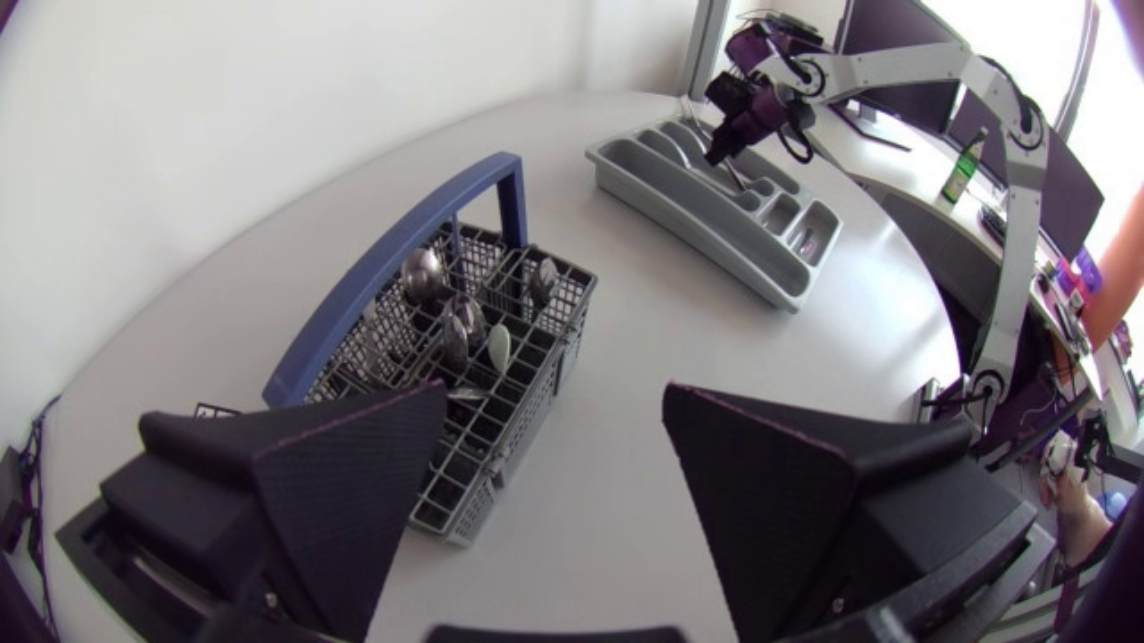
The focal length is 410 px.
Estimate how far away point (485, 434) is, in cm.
22.8
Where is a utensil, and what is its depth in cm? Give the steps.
Pixel: (422, 274)
Endpoints: (401, 282), (442, 268)
Size in the image = √((442 - 401)² + (282 - 268)²) = 43 px
True size ≈ 3.0 cm
Distance from the camera = focal length · true size / size in the image = 410 · 3.0 / 43 = 28.6 cm
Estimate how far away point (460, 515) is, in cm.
19.7
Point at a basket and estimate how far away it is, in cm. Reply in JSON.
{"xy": [367, 342], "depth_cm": 25.6}
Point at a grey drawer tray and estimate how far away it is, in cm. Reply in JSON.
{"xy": [764, 231], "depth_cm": 48.7}
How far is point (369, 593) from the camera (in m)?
0.065
